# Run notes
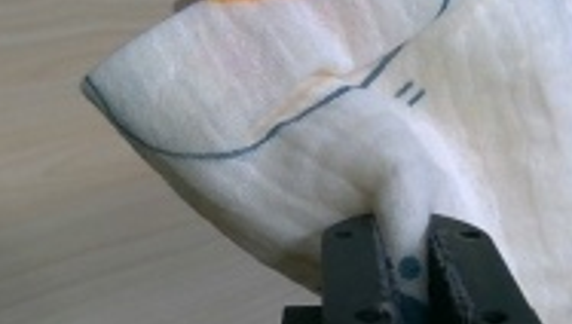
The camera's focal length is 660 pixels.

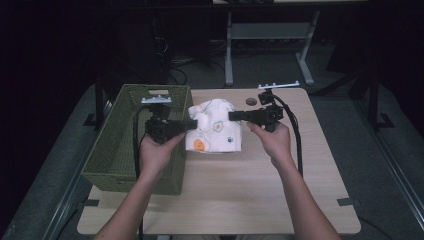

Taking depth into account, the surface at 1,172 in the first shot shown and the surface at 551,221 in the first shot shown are 29.9 cm apart.
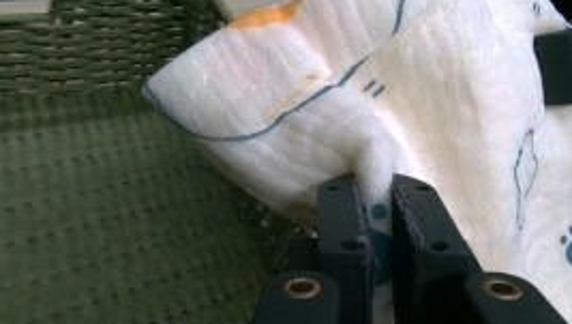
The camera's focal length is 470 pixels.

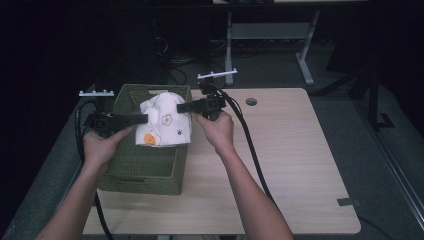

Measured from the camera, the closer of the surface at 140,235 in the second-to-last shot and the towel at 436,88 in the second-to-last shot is the towel at 436,88 in the second-to-last shot.
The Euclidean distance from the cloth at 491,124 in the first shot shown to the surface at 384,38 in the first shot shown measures 2.3 cm.
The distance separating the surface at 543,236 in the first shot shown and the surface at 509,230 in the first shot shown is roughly 0.6 cm.
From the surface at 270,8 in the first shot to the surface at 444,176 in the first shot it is 3.6 cm.
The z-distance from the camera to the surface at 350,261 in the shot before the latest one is 7.5 cm.
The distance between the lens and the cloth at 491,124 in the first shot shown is 10.9 cm.
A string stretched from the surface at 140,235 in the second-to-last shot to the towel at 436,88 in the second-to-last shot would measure 24.7 cm.
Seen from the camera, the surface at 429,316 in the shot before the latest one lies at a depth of 7.3 cm.
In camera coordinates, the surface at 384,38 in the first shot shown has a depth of 10.6 cm.
